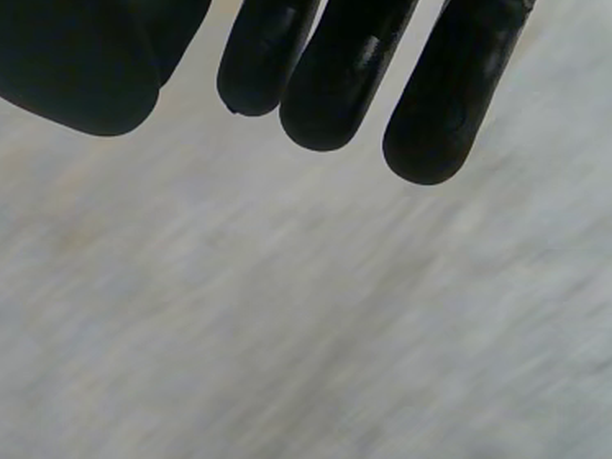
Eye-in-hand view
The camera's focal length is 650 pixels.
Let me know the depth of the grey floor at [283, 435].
It's about 536 millimeters away.

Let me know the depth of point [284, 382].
It's about 551 millimeters away.

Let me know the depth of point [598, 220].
It's about 565 millimeters away.

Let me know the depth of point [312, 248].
It's about 592 millimeters away.

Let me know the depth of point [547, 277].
It's about 554 millimeters away.

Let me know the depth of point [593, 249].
It's about 557 millimeters away.

